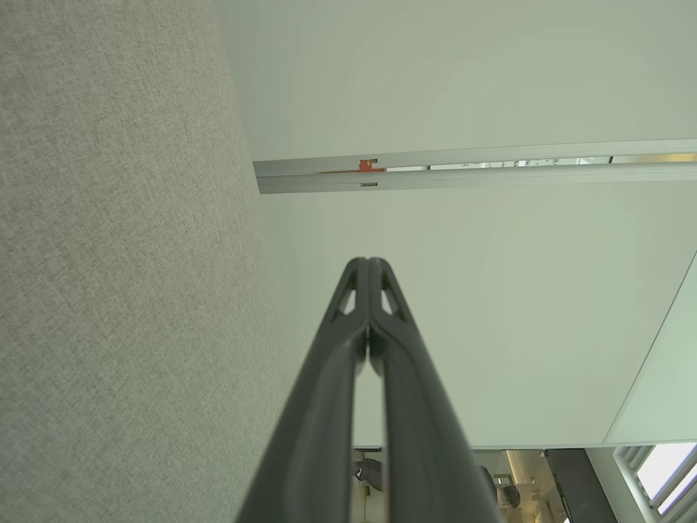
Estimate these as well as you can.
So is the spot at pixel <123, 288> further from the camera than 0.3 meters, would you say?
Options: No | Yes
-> No
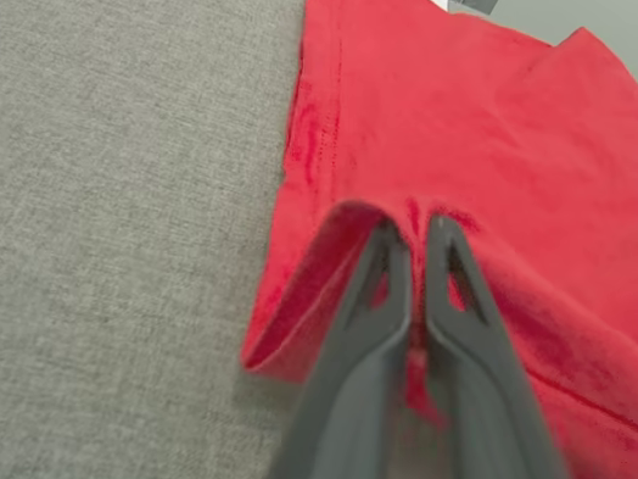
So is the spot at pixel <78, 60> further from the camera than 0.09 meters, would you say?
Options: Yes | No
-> Yes
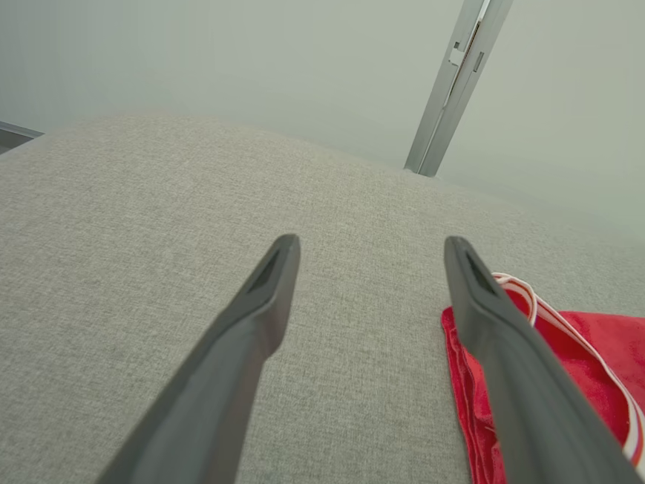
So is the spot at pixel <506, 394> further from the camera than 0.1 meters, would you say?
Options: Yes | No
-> No
